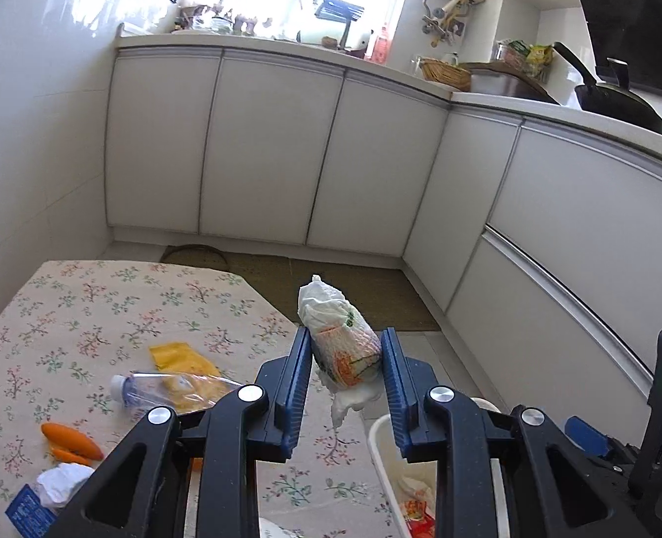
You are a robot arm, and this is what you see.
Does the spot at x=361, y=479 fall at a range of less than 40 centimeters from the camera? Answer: Yep
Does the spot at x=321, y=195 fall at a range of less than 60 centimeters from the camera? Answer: Nope
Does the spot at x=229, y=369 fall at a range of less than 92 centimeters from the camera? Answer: Yep
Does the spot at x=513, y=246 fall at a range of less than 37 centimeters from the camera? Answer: Nope
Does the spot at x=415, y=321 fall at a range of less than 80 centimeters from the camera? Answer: Nope
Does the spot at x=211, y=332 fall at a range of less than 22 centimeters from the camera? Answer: Nope
